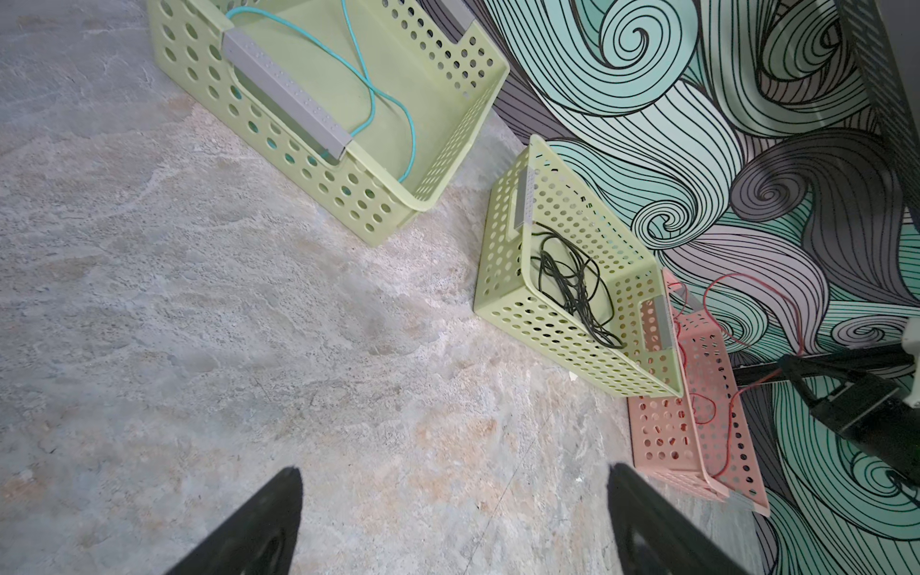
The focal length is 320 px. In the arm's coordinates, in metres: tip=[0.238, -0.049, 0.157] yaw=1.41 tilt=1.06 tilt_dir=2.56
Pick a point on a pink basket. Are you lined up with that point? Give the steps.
Pink basket: at (678, 450)
Where the gripper would land if it went straight down: (311, 469)
Error right in the image ≈ 0.412 m
Error up in the image ≈ 0.014 m
Image right, in the arm's axes = (cos(yaw), sin(yaw)) = (cos(1.41), sin(1.41)) = (0.160, 0.987)
Image up, in the arm's axes = (-sin(yaw), cos(yaw)) = (-0.987, 0.160)
Move = error right · image right + error up · image up = 0.412 · (0.160, 0.987) + 0.014 · (-0.987, 0.160) = (0.052, 0.409) m
Target = tip + move = (0.238, -0.049) + (0.052, 0.409) = (0.290, 0.360) m
Length of the move = √(0.052² + 0.409²) = 0.412 m
Lined up (within 0.02 m)? 0.412 ≥ 0.02, so no
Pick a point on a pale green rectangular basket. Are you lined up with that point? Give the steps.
Pale green rectangular basket: at (611, 368)
Where the gripper would land if it went straight down: (311, 469)
Error right in the image ≈ 0.299 m
Error up in the image ≈ 0.093 m
Image right, in the arm's axes = (cos(yaw), sin(yaw)) = (cos(1.41), sin(1.41)) = (0.160, 0.987)
Image up, in the arm's axes = (-sin(yaw), cos(yaw)) = (-0.987, 0.160)
Move = error right · image right + error up · image up = 0.299 · (0.160, 0.987) + 0.093 · (-0.987, 0.160) = (-0.044, 0.310) m
Target = tip + move = (0.238, -0.049) + (-0.044, 0.310) = (0.194, 0.261) m
Length of the move = √((-0.044)² + 0.310²) = 0.313 m
Lined up (within 0.02 m)? 0.313 ≥ 0.02, so no
